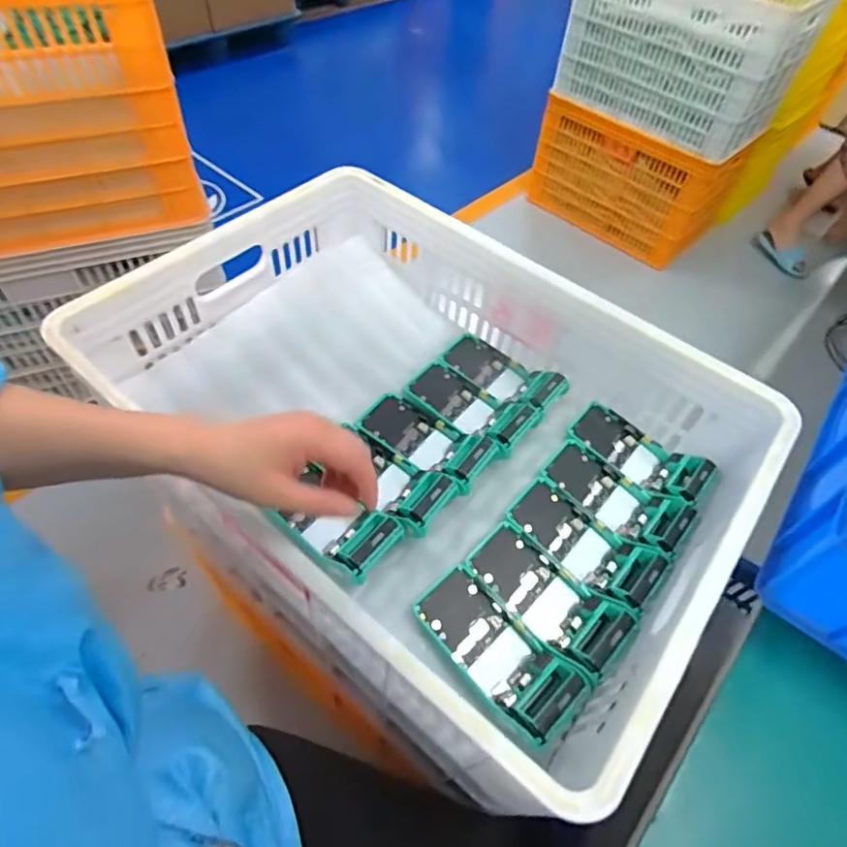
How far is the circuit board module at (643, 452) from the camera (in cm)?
67.1
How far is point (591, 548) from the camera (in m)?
0.57
